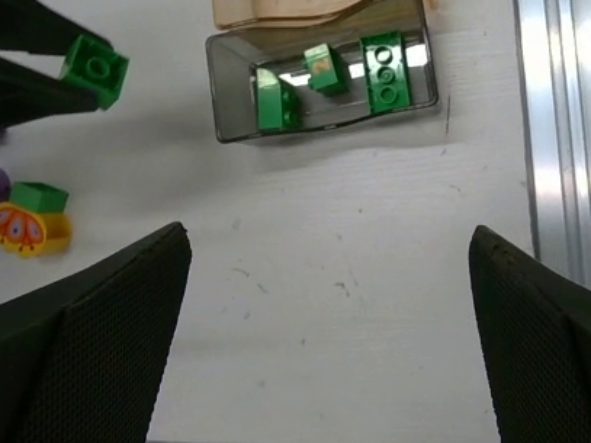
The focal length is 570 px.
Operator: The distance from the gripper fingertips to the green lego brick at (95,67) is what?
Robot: approx 25.1 cm
